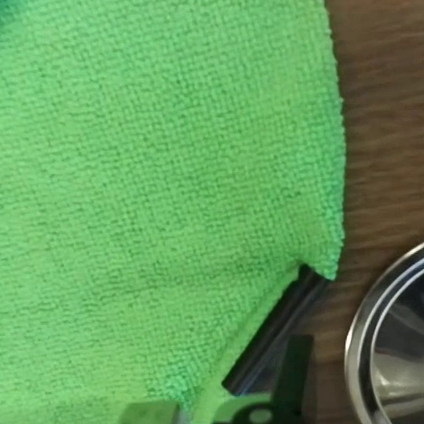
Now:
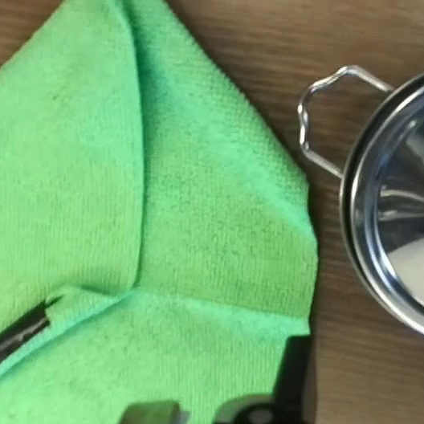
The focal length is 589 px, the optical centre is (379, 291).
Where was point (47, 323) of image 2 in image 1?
out of view
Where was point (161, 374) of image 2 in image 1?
[112, 128]
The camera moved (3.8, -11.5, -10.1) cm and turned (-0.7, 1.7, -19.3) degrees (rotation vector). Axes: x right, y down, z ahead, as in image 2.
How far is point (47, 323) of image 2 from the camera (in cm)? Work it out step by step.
Same point in image 1: out of view, so can't triangulate
Estimated depth ~ 25.8 cm
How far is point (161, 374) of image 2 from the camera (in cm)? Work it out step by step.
Same point in image 1: (112, 128)
Lens distortion: small
Without the rotation = (112, 128) rotated by (0.7, -1.7, 19.3) degrees = (161, 35)
Disparity in y = 35 - 374 = -339 px
Pixels from centre = 35 - 291 = -256 px
Depth = (focal length * move down - pixels from centre * move ahead) / disparity = (589 * (-11.5) - (-256) * (-10.1)) / (-339) = (-6773.5 - 2585.6) / (-339) = -9359.1 / (-339) = 27.6 cm
